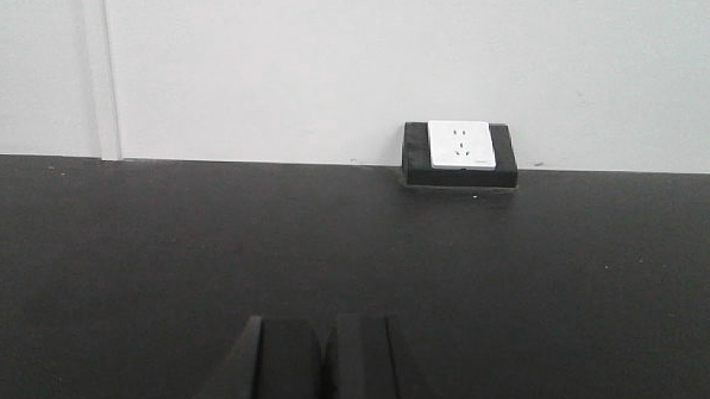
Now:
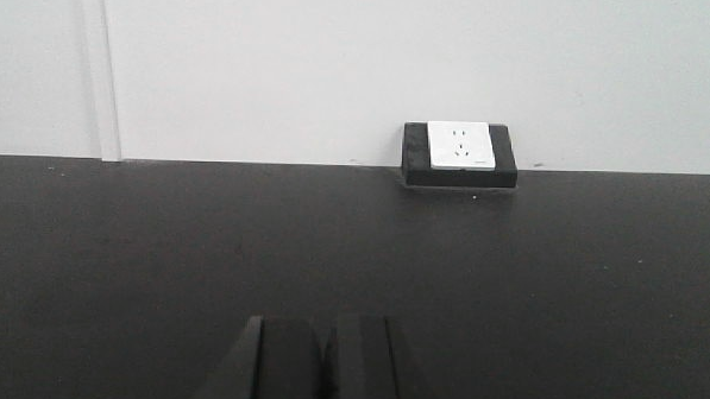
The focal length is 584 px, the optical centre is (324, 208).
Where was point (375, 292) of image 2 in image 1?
[375, 292]
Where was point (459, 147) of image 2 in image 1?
[460, 147]
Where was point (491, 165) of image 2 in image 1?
[492, 165]
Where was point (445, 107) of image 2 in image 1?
[445, 107]
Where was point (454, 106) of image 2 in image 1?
[455, 105]
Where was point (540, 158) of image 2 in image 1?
[541, 157]
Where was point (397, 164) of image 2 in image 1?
[398, 163]
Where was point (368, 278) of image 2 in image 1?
[368, 278]
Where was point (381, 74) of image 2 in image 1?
[381, 73]
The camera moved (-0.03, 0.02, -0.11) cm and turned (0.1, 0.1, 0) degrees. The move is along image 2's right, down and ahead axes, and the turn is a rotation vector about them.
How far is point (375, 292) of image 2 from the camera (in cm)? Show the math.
Match in image 1: (375, 292)
Lens distortion: small
With the camera's turn undone = (375, 292) rotated by (-0.1, -0.1, 0) degrees = (374, 293)
Disparity in x = 374 - 375 = -1 px, too small to triangulate
Estimated depth ≈ 50.8 cm
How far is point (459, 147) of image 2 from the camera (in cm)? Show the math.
Match in image 1: (460, 147)
Lens distortion: small
With the camera's turn undone = (460, 147) rotated by (-0.1, -0.1, 0) degrees = (459, 148)
Disparity in y = 148 - 147 = 1 px, too small to triangulate
Estimated depth ≈ 78.1 cm
